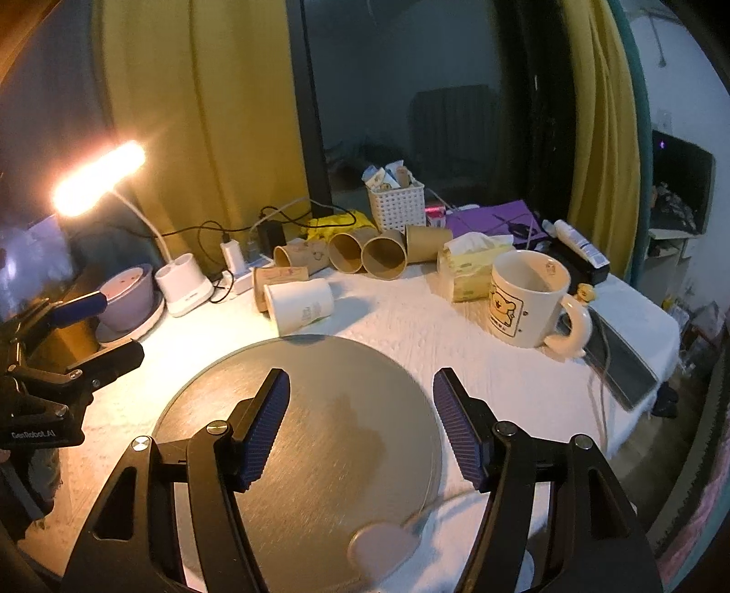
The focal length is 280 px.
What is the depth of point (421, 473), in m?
0.195
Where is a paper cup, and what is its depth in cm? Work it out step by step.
Pixel: (295, 305)
Edge pixels: (294, 282), (307, 324)
Size in pixels = sqrt((307 - 294)^2 + (324 - 282)^2) = 44 px
Real size: about 5.8 cm
Depth = focal length * real size / size in pixels = 280 * 5.8 / 44 = 36.9 cm
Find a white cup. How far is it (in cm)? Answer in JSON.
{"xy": [528, 295], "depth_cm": 25.2}
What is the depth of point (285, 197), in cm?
50.8
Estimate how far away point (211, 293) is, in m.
0.480
